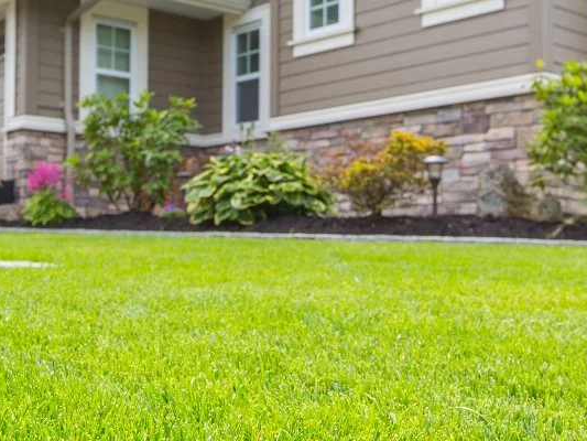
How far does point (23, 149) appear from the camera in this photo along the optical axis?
9249mm

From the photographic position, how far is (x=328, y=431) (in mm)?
1262

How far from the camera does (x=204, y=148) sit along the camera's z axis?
10447 millimetres

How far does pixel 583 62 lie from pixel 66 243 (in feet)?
15.9

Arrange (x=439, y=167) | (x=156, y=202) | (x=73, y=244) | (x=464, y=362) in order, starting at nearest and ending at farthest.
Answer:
(x=464, y=362) < (x=73, y=244) < (x=439, y=167) < (x=156, y=202)

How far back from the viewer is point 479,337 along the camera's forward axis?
2125 millimetres

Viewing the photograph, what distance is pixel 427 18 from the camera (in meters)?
8.14

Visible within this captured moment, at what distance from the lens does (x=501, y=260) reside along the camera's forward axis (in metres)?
4.54

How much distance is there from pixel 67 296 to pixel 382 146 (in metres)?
5.77

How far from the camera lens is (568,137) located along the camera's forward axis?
21.5ft

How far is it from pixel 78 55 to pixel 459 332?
8322 mm

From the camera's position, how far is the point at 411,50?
8.29 m

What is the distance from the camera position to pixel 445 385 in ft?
5.26

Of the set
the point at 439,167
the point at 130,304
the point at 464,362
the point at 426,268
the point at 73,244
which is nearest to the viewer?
the point at 464,362

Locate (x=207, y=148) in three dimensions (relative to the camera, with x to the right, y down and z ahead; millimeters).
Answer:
(-1096, -920, 10434)

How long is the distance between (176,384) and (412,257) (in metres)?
3.24

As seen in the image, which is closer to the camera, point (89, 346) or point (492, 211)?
point (89, 346)

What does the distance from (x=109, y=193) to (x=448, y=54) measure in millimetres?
3868

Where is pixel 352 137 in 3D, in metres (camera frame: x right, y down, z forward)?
(0.62, -0.87, 8.66)

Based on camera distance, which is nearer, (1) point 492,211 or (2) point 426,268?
(2) point 426,268

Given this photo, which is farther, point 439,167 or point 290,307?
point 439,167

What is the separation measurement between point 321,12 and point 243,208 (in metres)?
2.89

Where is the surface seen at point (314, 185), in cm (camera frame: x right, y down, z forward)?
(19, -33, 778)
